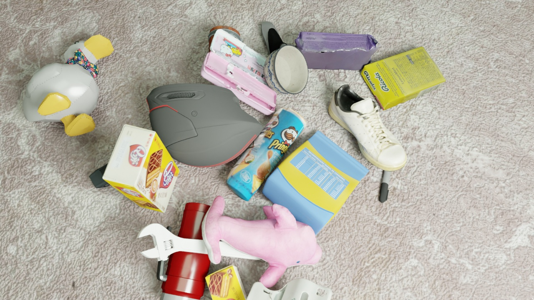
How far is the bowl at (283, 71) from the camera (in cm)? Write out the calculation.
Edges: (284, 43), (284, 93)
Physical size across the line of sight ≈ 11.8 cm
Apparent size = 93 - 43 = 50 px
Focal length ≈ 380 px
Depth = focal length × physical size / apparent size = 380 × 11.8 / 50 = 89.7 cm
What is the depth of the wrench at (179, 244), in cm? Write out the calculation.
Edges: (144, 227), (259, 259)
Physical size across the line of sight ≈ 23.6 cm
Apparent size = √((259 - 144)² + (259 - 227)²) = 119 px
Depth = focal length × physical size / apparent size = 380 × 23.6 / 119 = 75.4 cm
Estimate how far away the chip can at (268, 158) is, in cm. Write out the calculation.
Edges: (296, 112), (233, 192)
Physical size across the line of sight ≈ 23.3 cm
Apparent size = √((296 - 233)² + (192 - 112)²) = 102 px
Depth = focal length × physical size / apparent size = 380 × 23.3 / 102 = 86.8 cm
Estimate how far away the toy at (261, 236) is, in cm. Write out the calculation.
Edges: (205, 213), (316, 263)
Physical size across the line of sight ≈ 24.4 cm
Apparent size = √((316 - 205)² + (263 - 213)²) = 122 px
Depth = focal length × physical size / apparent size = 380 × 24.4 / 122 = 76.0 cm
